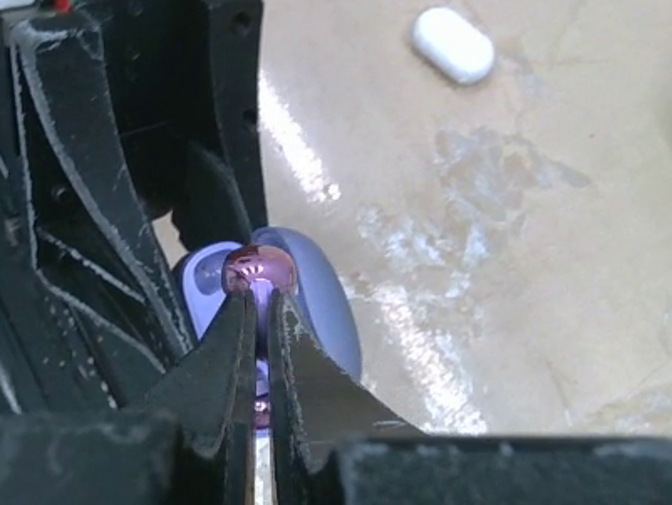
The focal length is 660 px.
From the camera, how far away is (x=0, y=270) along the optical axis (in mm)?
468

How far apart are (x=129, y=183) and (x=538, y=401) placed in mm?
365

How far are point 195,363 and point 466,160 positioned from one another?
429 mm

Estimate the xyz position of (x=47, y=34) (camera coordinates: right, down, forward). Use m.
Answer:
(-0.075, -0.056, 0.162)

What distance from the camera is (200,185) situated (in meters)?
0.226

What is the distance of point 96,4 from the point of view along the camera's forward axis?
0.177 metres

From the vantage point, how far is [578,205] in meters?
0.498

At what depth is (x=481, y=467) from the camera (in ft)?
0.110

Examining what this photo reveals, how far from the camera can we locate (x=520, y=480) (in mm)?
33

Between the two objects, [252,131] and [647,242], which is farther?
[647,242]

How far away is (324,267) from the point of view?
20.2cm

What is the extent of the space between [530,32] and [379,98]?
0.130m

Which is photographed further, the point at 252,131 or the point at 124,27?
the point at 252,131

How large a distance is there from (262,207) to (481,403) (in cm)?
30.2

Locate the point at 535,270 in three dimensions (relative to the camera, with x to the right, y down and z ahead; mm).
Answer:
(141, 13, 488)

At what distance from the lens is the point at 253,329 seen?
0.380ft
